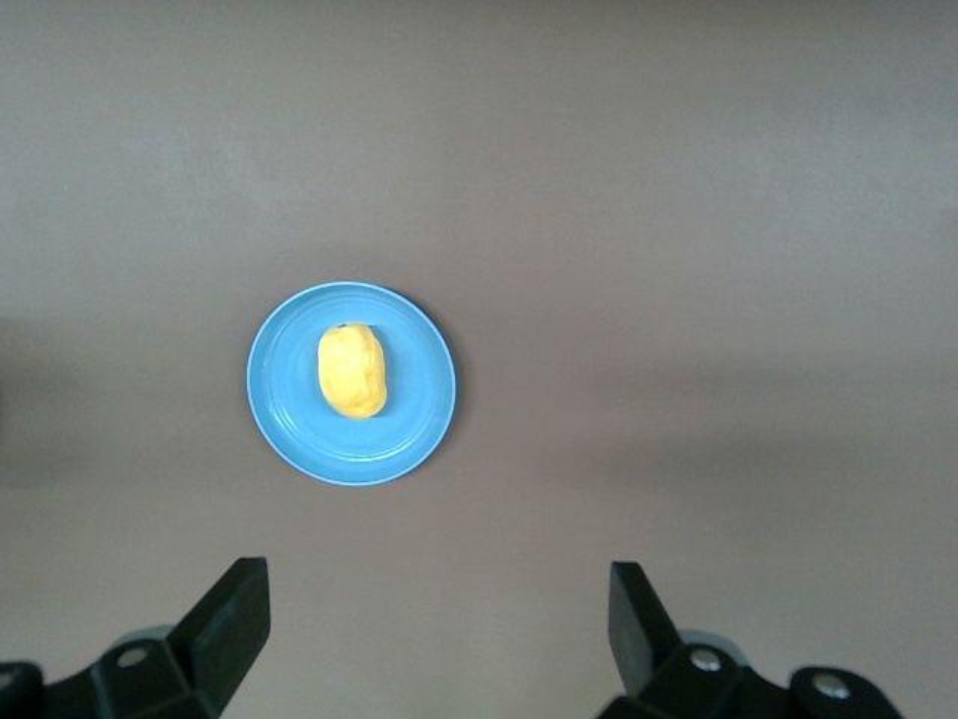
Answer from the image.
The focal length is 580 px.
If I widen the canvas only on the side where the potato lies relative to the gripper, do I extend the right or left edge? Left.
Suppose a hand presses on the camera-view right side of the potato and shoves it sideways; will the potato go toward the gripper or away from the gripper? Away from the gripper.
